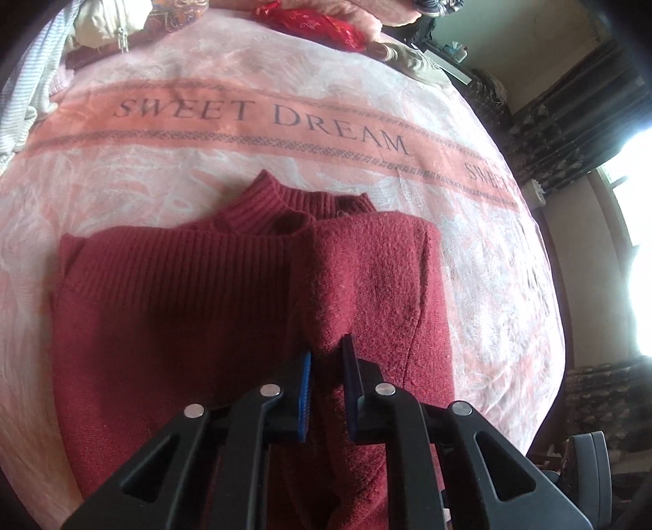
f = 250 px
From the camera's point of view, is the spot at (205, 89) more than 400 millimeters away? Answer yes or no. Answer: No.
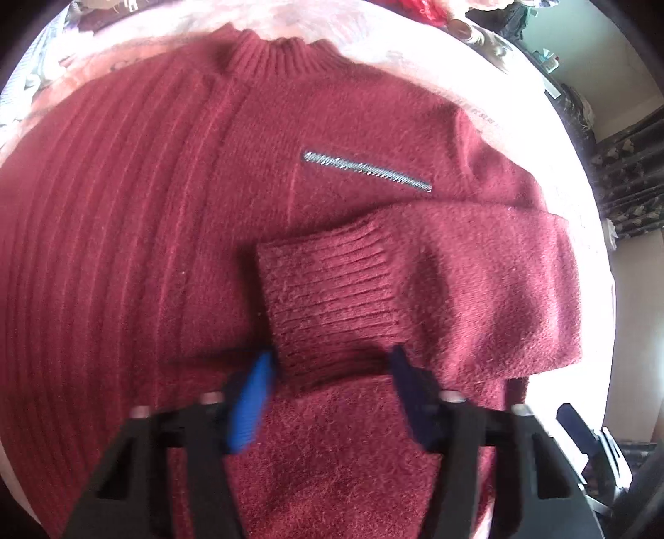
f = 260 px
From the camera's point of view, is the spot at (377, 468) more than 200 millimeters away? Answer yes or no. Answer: No.
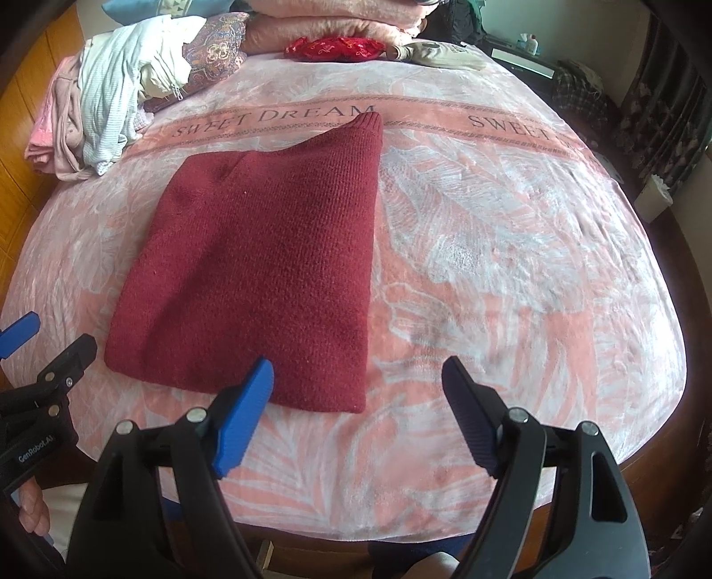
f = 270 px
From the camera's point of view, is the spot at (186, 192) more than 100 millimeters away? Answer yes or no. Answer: Yes.
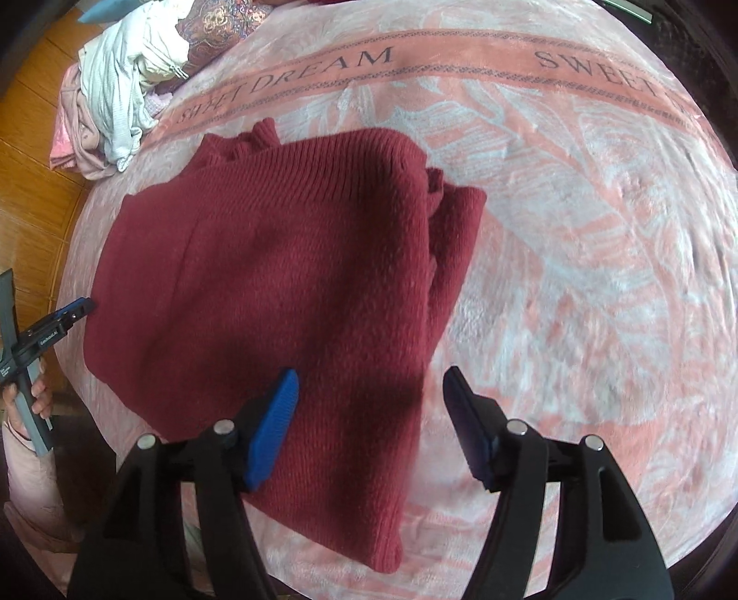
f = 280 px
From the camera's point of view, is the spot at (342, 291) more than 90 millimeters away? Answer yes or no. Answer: Yes.
